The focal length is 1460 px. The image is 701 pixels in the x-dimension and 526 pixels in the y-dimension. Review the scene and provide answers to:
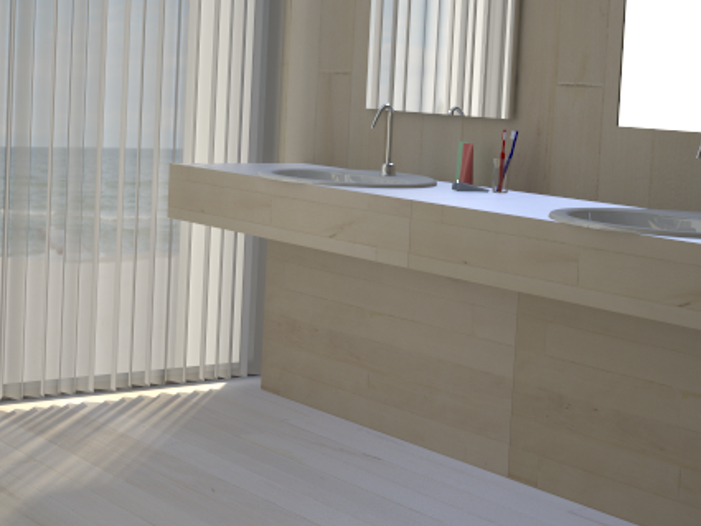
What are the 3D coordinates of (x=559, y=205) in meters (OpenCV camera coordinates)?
(0.54, -0.15, 3.78)

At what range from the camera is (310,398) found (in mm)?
4783

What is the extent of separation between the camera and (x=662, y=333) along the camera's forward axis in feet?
11.9

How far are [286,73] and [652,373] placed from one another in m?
1.94

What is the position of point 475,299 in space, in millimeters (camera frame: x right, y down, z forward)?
(351, 100, 4140)

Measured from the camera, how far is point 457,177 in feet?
13.9

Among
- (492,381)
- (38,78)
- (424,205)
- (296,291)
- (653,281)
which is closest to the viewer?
(653,281)

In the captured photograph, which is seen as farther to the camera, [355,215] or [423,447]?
[423,447]

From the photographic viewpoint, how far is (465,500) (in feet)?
12.6

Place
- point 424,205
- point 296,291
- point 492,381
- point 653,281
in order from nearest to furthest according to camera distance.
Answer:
point 653,281 < point 424,205 < point 492,381 < point 296,291

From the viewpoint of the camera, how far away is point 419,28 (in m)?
4.45

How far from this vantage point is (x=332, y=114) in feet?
15.9

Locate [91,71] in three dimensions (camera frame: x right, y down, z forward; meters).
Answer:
(-0.82, -0.61, 4.56)

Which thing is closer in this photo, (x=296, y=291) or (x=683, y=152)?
(x=683, y=152)

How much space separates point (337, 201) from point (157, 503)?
0.94 meters

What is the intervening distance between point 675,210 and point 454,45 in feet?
3.07

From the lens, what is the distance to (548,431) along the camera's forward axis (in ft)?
12.9

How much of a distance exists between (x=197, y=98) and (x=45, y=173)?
586 millimetres

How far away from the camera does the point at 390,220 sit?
3.80m

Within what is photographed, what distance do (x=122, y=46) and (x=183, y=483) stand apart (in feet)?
4.90

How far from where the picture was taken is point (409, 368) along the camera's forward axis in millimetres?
4383

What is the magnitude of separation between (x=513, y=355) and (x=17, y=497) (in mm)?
1373

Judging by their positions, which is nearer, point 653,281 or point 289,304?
point 653,281
